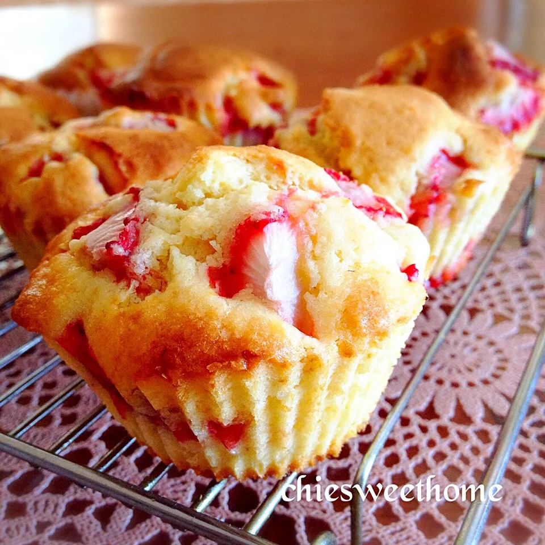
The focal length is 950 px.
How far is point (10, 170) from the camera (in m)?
0.22
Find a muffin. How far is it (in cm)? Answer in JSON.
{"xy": [234, 307], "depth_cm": 16.1}
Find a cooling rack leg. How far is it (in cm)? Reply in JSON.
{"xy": [531, 205], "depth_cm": 26.5}
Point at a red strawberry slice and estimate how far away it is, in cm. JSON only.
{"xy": [263, 262], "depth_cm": 16.1}
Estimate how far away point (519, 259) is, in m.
0.26
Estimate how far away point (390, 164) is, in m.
0.21
